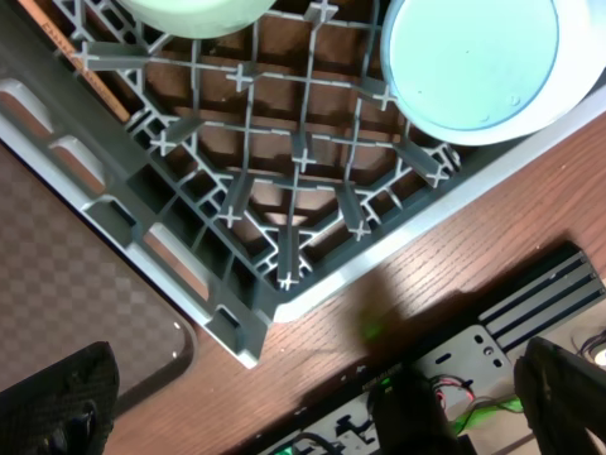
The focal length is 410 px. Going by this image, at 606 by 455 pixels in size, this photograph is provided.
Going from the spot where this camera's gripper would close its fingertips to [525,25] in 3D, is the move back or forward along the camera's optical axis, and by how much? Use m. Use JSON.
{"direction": "forward", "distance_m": 0.087}

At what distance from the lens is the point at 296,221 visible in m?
0.33

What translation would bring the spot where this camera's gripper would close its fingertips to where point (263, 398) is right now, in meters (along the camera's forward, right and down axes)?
(0.316, -0.041, 0.137)

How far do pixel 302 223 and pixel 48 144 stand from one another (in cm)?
18.1

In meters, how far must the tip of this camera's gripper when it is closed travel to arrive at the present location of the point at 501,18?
0.18

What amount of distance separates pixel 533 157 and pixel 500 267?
0.11 meters

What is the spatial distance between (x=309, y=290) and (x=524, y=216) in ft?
0.62

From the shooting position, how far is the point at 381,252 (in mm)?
318

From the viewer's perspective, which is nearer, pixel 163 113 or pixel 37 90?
pixel 37 90

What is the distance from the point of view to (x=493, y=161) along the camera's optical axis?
0.29 meters

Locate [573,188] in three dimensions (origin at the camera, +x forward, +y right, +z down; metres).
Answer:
(0.329, 0.222, -0.032)

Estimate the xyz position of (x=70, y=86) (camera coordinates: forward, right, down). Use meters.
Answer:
(0.264, -0.150, -0.091)

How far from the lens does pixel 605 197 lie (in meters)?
0.33

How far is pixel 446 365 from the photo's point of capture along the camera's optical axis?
1.189 feet

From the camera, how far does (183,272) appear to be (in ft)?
0.84

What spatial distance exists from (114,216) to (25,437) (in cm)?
18.5

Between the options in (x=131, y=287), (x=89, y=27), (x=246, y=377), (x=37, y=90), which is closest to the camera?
(x=37, y=90)

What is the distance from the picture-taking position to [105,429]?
0.09 meters

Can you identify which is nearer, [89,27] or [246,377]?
[89,27]

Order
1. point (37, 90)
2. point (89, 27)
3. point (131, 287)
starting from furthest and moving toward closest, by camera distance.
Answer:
point (131, 287)
point (89, 27)
point (37, 90)

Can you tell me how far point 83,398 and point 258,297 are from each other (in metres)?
0.23

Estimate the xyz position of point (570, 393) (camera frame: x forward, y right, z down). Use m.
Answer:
(0.077, 0.051, 0.032)

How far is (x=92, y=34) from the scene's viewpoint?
26.8 centimetres

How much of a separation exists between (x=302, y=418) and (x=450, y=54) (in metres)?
0.35

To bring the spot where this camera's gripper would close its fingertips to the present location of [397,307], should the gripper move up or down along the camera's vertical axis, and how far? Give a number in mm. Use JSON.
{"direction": "down", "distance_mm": 39}

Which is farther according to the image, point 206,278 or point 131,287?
point 131,287

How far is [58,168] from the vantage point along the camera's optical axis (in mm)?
215
